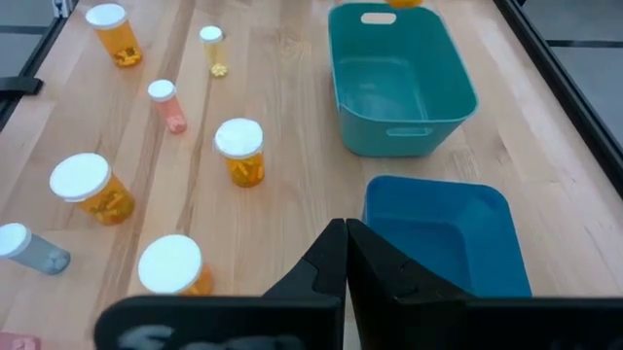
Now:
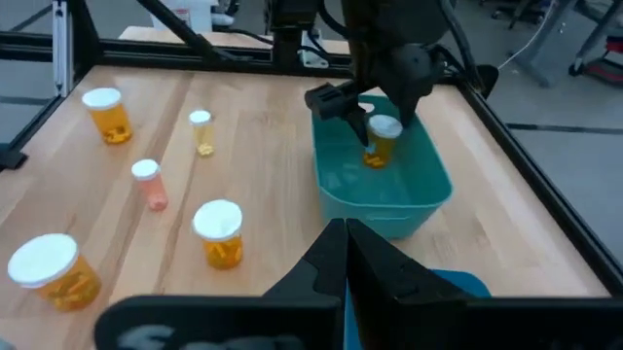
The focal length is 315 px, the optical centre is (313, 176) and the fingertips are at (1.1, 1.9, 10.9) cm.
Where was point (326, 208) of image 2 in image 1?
[345, 124]
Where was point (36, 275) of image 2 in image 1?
[76, 191]
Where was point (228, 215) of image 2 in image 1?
[248, 132]
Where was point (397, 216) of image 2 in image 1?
[418, 132]
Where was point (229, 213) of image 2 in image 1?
[249, 130]
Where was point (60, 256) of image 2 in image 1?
[94, 174]
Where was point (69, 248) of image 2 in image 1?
[101, 167]
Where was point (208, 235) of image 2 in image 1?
[231, 153]
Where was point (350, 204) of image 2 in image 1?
[370, 119]
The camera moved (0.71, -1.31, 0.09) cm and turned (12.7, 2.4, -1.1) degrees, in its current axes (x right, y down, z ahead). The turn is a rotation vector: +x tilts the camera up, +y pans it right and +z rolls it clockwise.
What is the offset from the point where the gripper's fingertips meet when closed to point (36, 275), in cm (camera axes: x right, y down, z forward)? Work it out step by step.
Same point in image 1: (76, 191)
Lens distortion: small, but the parallax is too slight for a reliable depth
Depth: about 23.9 cm
Right of the camera: about -21.2 cm
Down from the camera: about 7.6 cm
From the fingertips = (right, down, depth) - fingertips = (-21.2, 7.6, 23.9) - (1.1, 1.9, 10.9) = (-22.3, 5.7, 13.0) cm
Between the fingers? no
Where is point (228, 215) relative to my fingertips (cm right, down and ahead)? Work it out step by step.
Same point in image 1: (248, 132)
Lens distortion: small
Without the rotation = (248, 132) rotated by (-12.7, -2.4, 1.1) degrees = (235, 201)
Parallax in y = 201 - 215 = -14 px
Pixels from centre = 201 - 176 = 25 px
Depth = (focal length * move down - pixels from centre * move ahead) / parallax = (315 * (-1.31) - 25 * 0.09) / (-14) = (-412.65 - 2.25) / (-14) = -414.9 / (-14) = 29.6 cm
Right of the camera = (x - centre x) * depth / focal length = (228 - 313) * 29.6 / 315 = -8.0 cm
Down from the camera = (y - centre y) * depth / focal length = (215 - 176) * 29.6 / 315 = 3.7 cm
From the fingertips = (right, down, depth) - fingertips = (-8.0, 3.7, 29.6) - (1.1, 1.9, 10.9) = (-9.1, 1.8, 18.7) cm
Between the fingers? no
